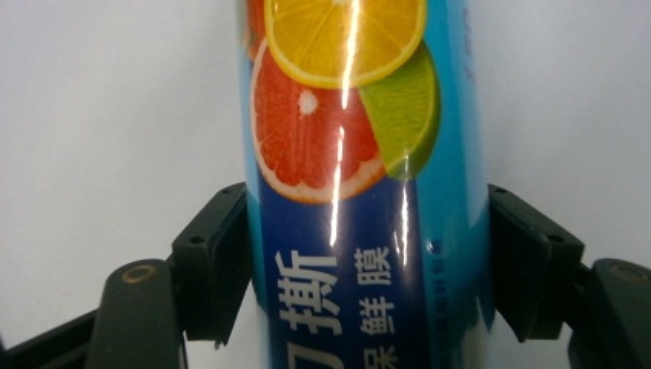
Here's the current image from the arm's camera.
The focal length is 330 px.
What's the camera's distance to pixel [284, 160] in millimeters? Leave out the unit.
71
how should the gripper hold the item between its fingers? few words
Grip evenly on both sides, gently.
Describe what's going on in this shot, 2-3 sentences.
A shiny blue cylindrical package sits between two black gripper fingers. Its wrapper shows citrus slices above a dark blue panel with white Chinese characters. The background is a plain, pale surface.
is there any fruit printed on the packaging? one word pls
Yes
